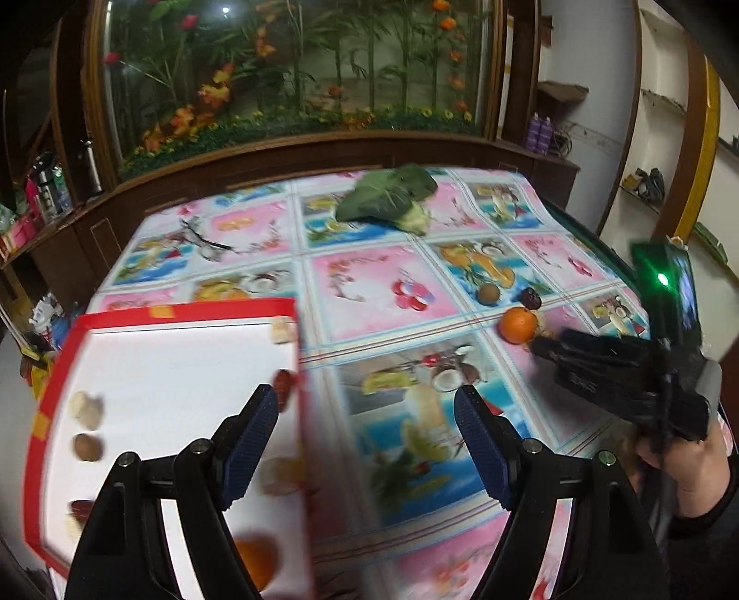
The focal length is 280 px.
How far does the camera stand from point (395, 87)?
0.913 meters

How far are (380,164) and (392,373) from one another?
108.1cm

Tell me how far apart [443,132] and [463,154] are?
5.46 inches

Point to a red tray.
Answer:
(185,308)

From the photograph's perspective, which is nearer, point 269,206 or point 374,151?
point 269,206

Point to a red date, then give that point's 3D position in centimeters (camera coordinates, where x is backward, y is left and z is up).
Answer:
(284, 383), at (-17.8, 5.3, -4.7)

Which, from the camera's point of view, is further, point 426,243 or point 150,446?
point 426,243

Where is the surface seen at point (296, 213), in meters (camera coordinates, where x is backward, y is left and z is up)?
(-0.369, 0.096, 0.136)

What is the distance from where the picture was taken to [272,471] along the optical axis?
0.129 metres

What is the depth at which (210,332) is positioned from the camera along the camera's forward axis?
21.6 cm

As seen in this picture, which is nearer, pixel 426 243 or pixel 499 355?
pixel 499 355

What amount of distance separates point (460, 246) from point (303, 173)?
2.931 ft

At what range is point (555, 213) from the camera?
1.461 ft

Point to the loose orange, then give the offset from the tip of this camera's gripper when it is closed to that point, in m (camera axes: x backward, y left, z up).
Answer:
(518, 326), offset (-0.078, -0.124, 0.024)

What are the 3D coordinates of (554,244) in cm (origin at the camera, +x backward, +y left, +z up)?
(-35.7, -28.8, 10.4)

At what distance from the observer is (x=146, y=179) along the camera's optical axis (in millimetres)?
776

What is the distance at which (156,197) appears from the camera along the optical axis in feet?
2.798

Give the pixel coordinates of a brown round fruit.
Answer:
(88, 447)

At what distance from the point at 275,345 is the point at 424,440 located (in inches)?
5.13

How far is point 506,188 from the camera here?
43.9 cm

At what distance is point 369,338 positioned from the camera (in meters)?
0.227
